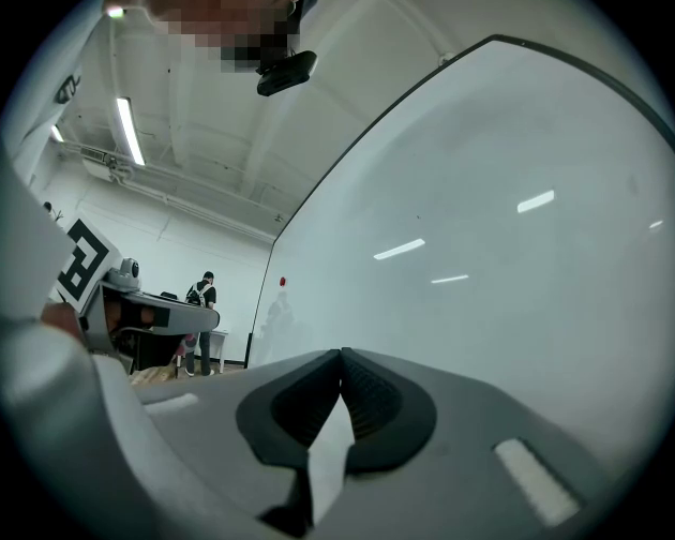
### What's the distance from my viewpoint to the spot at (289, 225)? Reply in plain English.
Depth: 674 millimetres.

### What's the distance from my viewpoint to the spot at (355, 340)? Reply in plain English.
Depth: 175 millimetres.

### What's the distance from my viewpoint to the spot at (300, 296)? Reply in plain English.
Depth: 345 millimetres.

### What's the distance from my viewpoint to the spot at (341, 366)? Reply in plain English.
Depth: 97 millimetres.

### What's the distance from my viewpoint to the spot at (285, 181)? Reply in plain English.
Depth: 2781 millimetres.

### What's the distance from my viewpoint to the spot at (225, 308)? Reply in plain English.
Depth: 2725 millimetres.

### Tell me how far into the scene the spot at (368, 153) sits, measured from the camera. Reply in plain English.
The depth is 267 millimetres.

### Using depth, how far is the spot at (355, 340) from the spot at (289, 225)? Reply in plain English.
The distance is about 613 millimetres.

